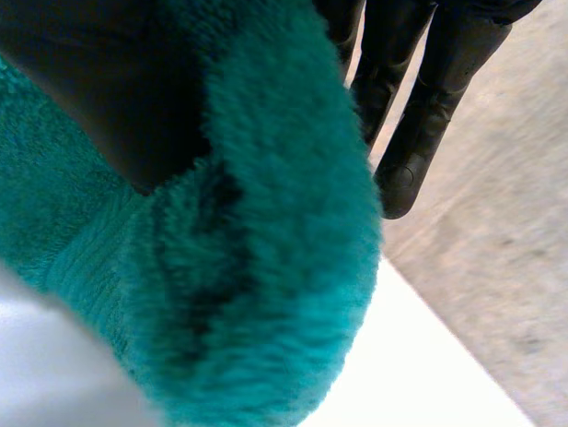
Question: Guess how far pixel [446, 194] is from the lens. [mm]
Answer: roughly 590 mm

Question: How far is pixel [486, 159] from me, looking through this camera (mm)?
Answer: roughly 561 mm

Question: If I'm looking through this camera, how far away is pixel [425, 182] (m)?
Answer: roughly 0.611 m

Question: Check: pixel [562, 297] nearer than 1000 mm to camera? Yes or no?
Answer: yes

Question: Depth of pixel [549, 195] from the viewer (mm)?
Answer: roughly 508 mm

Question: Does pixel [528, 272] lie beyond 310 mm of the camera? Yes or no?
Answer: yes

